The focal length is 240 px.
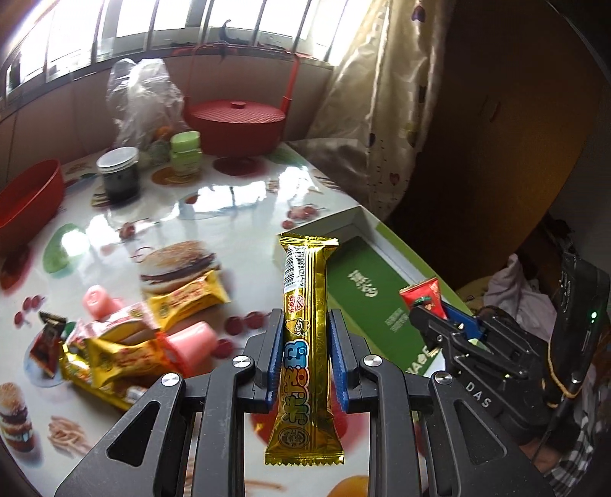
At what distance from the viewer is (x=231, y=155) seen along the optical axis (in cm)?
40.9

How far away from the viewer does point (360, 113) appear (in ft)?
2.15

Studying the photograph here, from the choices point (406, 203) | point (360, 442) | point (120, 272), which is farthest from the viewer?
point (406, 203)

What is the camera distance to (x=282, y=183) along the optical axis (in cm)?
38.4

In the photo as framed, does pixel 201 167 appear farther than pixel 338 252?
Yes

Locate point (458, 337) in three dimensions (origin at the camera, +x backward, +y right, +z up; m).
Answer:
(-0.131, 0.107, -0.056)

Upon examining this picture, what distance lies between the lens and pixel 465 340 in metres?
0.13

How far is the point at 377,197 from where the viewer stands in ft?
2.21

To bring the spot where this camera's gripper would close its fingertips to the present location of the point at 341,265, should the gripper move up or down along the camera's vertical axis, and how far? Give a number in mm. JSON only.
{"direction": "up", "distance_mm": 24}

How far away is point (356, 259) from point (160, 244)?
9.62 inches

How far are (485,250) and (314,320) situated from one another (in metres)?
0.98

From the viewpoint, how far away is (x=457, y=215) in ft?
2.61

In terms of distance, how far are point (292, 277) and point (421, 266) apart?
0.23 meters

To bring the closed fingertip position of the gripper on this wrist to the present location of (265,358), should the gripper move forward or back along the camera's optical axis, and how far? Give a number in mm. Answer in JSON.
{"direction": "back", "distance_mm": 49}

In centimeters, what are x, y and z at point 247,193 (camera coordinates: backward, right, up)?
(-34.3, -8.5, 9.7)

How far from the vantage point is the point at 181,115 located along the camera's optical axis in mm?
342

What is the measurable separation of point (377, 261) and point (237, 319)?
0.20m

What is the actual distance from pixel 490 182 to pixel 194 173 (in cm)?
94.6

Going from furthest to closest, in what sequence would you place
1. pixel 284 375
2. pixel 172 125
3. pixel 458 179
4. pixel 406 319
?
pixel 458 179, pixel 172 125, pixel 406 319, pixel 284 375

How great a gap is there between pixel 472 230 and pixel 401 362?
2.719 feet

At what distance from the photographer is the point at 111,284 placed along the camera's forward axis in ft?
0.62

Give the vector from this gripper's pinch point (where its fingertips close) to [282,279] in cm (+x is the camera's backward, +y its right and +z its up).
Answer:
(-12.3, -2.3, 1.1)

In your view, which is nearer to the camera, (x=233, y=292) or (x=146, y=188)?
(x=233, y=292)

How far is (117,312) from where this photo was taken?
15.1cm

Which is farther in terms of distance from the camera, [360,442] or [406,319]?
[406,319]

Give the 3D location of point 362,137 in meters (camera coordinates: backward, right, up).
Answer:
(-0.640, 0.183, 0.368)

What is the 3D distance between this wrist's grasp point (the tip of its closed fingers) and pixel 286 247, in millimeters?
42
